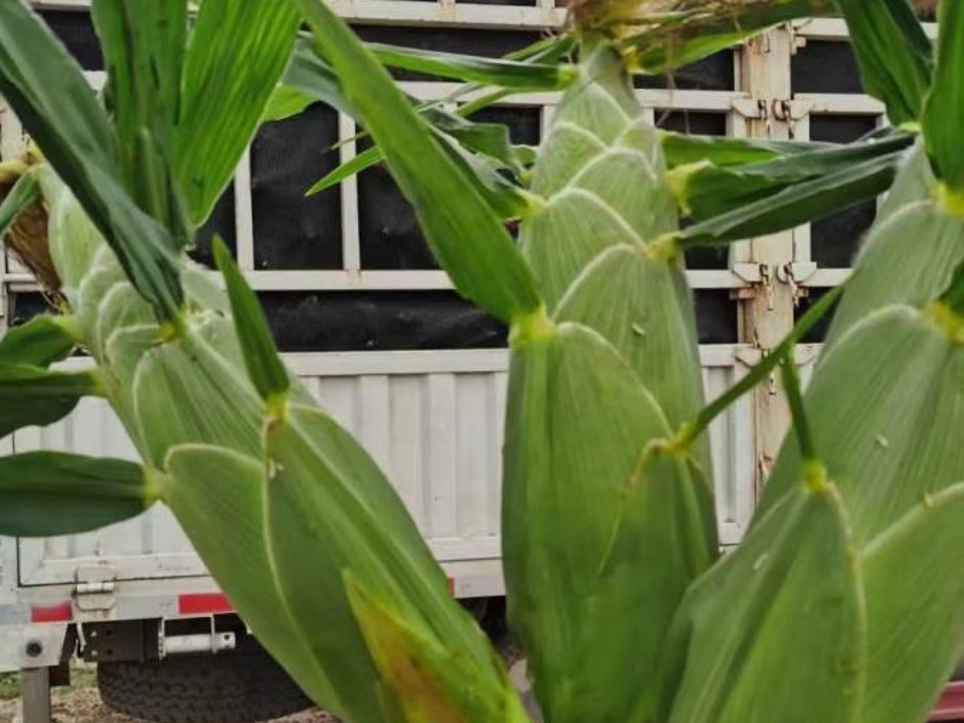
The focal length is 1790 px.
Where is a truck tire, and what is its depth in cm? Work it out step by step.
Pixel: (202, 689)
Endpoints: (96, 687), (301, 690)
Span in the image = √((301 − 96)² + (690 − 687)²) = 205 px
Physical span ≈ 48.8 cm
Depth = focal length × physical span ÷ span in the image = 1790 × 48.8 ÷ 205 = 426.1 cm
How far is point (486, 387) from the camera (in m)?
4.23
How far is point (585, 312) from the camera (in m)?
1.49
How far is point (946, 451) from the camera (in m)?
1.42
